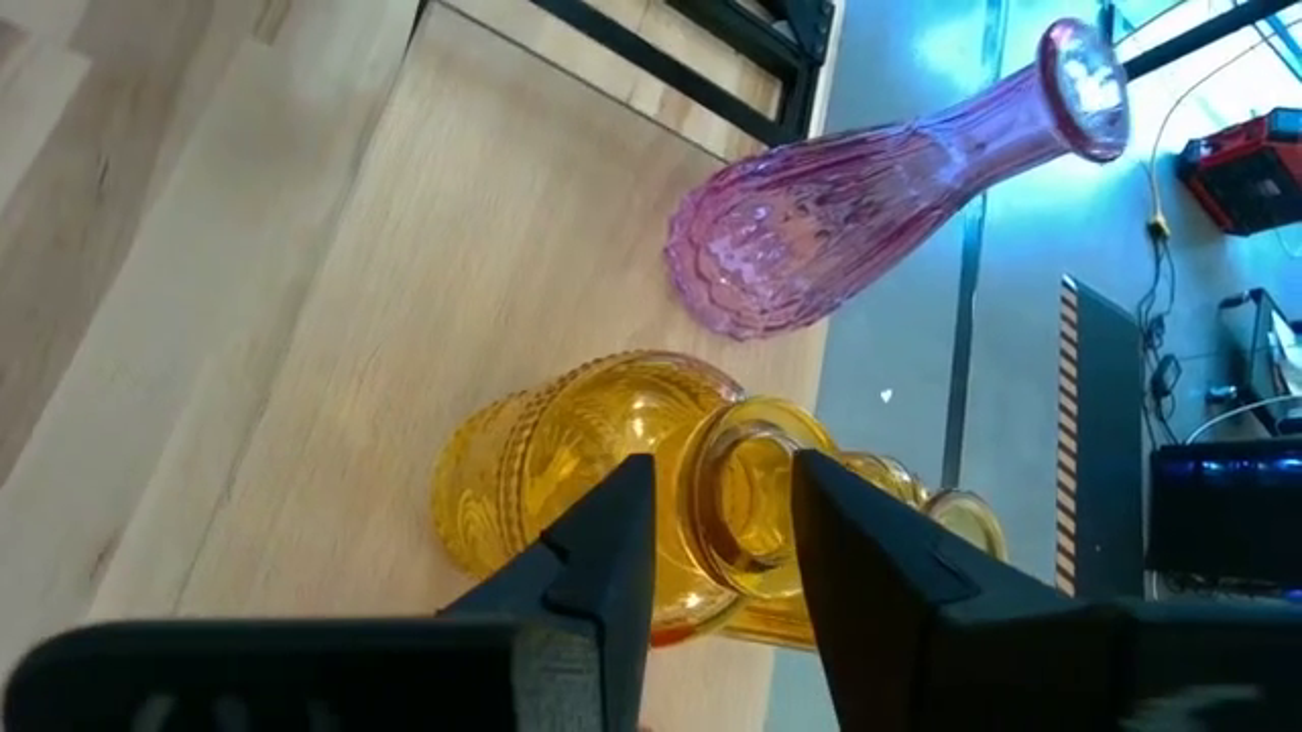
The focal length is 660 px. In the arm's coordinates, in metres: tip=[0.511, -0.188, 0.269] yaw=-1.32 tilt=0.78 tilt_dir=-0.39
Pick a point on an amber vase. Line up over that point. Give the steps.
Amber vase: at (654, 403)
Spot straight below the gripper: (707, 481)
Offset right in the image ≈ 0.006 m (as if seen from straight overhead; perspective puts the point's pixel left of the landing spot)
Offset up in the image ≈ 0.018 m
Image right, in the arm's axes = (cos(yaw), sin(yaw)) = (cos(-1.32), sin(-1.32)) = (0.248, -0.969)
Image up, in the arm's axes = (-sin(yaw), cos(yaw)) = (0.969, 0.248)
Move = offset right × image right + offset up × image up = 0.006 × (0.248, -0.969) + 0.018 × (0.969, 0.248) = (0.019, -0.001) m
New position = tip + move = (0.511, -0.188) + (0.019, -0.001) = (0.530, -0.189) m
Length of the move = √(0.019² + (-0.001)²) = 0.019 m
Lined up before moving (within 0.02 m)? 0.019 < 0.02, so yes
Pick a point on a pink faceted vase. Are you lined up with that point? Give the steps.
Pink faceted vase: at (810, 214)
Spot straight below the gripper: (707, 481)
Offset right in the image ≈ 0.074 m
Offset up in the image ≈ 0.091 m
Image right, in the arm's axes = (cos(yaw), sin(yaw)) = (cos(-1.32), sin(-1.32)) = (0.248, -0.969)
Image up, in the arm's axes = (-sin(yaw), cos(yaw)) = (0.969, 0.248)
Move = offset right × image right + offset up × image up = 0.074 × (0.248, -0.969) + 0.091 × (0.969, 0.248) = (0.107, -0.049) m
New position = tip + move = (0.511, -0.188) + (0.107, -0.049) = (0.618, -0.237) m
Length of the move = √(0.107² + (-0.049)²) = 0.118 m
Lined up (within 0.02 m)? 0.118 ≥ 0.02, so no
